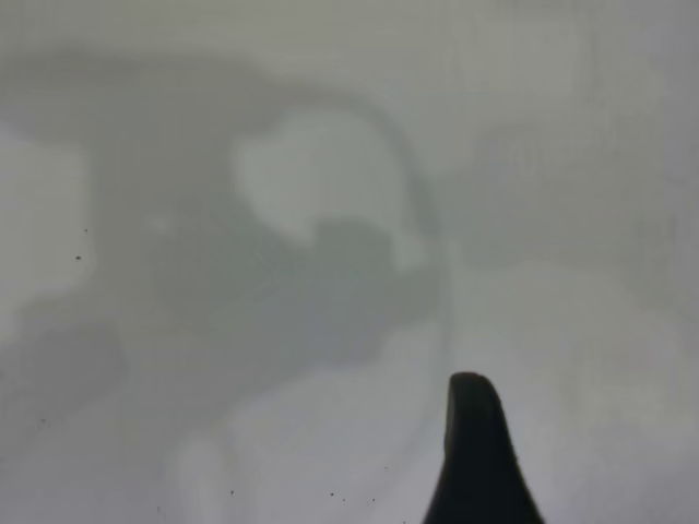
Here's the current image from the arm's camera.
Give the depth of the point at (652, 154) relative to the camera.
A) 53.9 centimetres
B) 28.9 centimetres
B
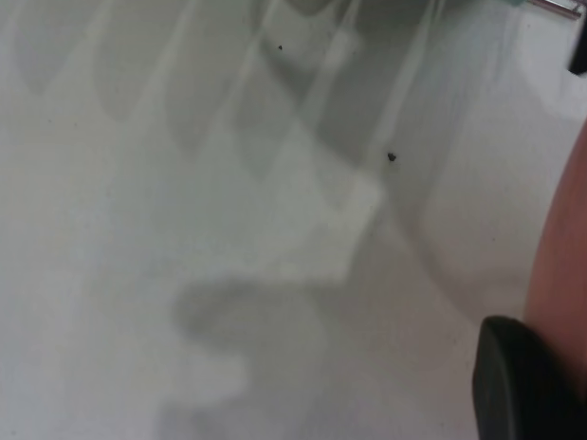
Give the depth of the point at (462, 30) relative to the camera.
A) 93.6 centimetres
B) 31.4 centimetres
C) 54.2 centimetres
B
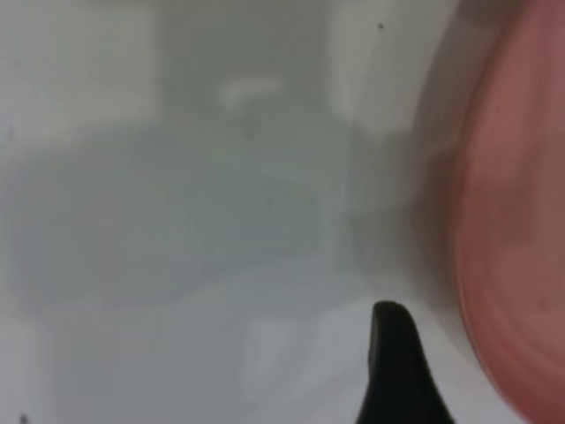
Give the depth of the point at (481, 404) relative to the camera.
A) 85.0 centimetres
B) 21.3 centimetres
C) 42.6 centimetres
B
